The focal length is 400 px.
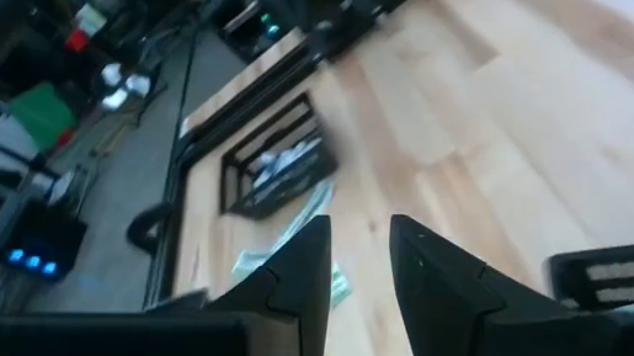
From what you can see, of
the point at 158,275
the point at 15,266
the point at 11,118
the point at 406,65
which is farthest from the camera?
the point at 11,118

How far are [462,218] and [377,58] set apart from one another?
0.282 m

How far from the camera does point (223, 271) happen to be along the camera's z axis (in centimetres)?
49.1

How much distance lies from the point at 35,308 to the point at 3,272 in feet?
1.134

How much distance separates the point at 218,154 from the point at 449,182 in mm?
427

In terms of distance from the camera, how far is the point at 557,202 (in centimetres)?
28.1

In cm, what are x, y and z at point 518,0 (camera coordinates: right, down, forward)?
(21.7, -19.0, 41.5)

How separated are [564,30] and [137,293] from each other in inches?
93.72

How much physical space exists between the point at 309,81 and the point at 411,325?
0.550 meters

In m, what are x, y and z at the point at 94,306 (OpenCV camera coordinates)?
(-1.366, 0.785, 2.486)

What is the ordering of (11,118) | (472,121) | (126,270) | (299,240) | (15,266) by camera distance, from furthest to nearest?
(11,118), (15,266), (126,270), (472,121), (299,240)

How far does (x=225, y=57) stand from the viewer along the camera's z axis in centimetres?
333.7

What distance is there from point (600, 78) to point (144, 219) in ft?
1.965

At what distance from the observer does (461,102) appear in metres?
0.391

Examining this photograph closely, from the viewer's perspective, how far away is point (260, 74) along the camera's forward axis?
2.434 feet

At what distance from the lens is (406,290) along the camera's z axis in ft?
0.295

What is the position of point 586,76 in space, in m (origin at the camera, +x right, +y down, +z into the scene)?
(0.223, -0.083, 0.319)

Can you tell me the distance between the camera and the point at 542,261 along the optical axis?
26.7 centimetres

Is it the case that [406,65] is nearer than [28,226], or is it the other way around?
[406,65]

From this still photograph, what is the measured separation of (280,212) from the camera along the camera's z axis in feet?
1.584

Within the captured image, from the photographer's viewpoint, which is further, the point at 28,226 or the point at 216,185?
the point at 28,226

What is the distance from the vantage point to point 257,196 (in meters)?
0.456

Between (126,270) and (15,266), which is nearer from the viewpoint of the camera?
(126,270)
